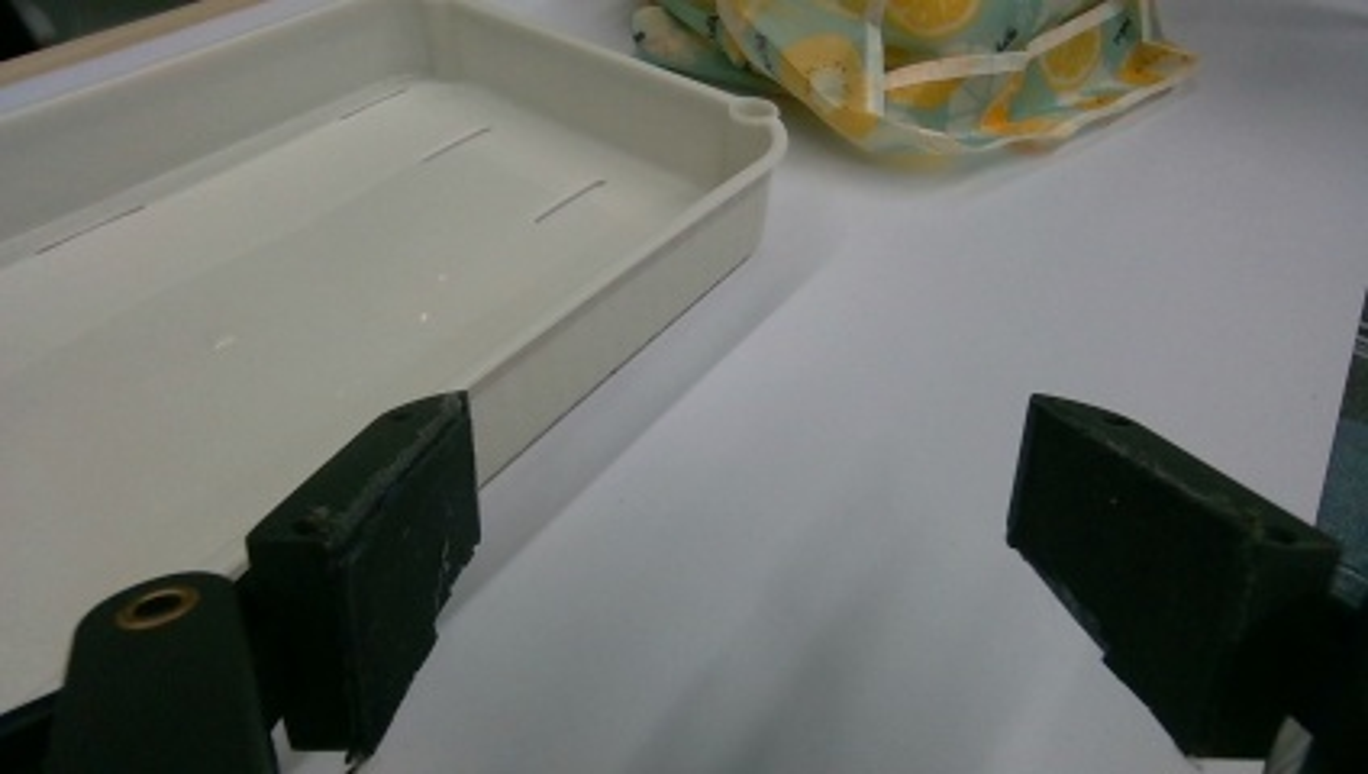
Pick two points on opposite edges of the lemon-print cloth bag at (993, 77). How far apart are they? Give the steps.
Physical size ≈ 22.2 cm
Edges: (704, 77), (1182, 77)
Size in the image = 1182 - 704 = 478 px
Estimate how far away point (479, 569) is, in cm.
17.0
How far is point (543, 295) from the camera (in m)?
0.229
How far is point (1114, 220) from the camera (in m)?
0.264
